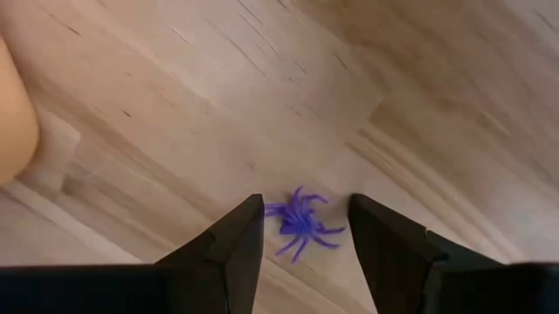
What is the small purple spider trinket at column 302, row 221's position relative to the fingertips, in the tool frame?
0.4 centimetres to the left / 0.5 centimetres down / 0.5 centimetres back
